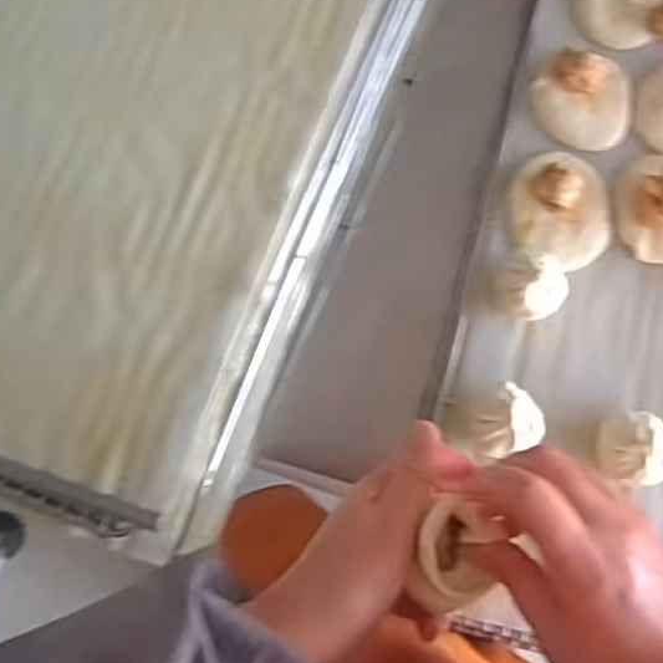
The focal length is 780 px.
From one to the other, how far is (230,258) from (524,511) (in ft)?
0.927

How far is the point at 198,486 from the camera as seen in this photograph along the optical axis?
56.1 centimetres

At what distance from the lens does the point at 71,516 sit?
1.800 ft

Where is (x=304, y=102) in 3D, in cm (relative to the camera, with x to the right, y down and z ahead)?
(-1.9, -16.8, 55.8)

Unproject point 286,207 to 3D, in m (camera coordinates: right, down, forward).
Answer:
(-0.031, -0.090, 0.555)

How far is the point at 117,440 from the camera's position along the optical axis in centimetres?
53.1

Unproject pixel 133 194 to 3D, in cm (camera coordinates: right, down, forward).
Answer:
(-13.6, -9.8, 55.2)

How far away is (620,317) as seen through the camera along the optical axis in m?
0.620

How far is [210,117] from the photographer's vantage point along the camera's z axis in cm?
56.2

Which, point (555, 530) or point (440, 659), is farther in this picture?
point (440, 659)

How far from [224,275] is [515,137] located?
282 mm

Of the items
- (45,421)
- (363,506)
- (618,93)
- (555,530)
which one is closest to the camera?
(555,530)

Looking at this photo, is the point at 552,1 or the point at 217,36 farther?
the point at 552,1

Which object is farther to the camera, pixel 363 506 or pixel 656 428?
pixel 656 428

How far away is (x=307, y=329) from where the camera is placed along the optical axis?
25.81 inches

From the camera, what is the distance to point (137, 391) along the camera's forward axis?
1.755 feet

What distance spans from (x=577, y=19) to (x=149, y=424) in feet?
1.591

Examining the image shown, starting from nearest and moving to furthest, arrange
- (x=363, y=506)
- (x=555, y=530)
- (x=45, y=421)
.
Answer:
1. (x=555, y=530)
2. (x=363, y=506)
3. (x=45, y=421)

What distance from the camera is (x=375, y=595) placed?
37.2cm

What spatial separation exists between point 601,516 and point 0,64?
0.495 meters

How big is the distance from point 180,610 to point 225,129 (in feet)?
1.095

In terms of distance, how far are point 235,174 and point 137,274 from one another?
9.6cm

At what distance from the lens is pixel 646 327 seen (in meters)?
0.621
